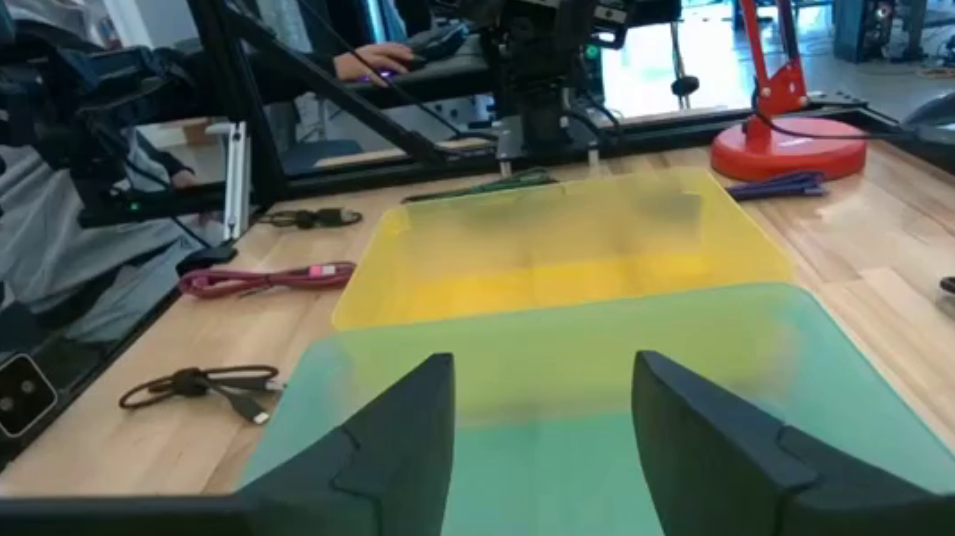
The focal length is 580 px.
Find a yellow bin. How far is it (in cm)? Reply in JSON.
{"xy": [644, 234], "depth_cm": 46.4}
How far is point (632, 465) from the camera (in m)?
0.29
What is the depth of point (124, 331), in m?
0.49
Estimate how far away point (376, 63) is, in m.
1.19
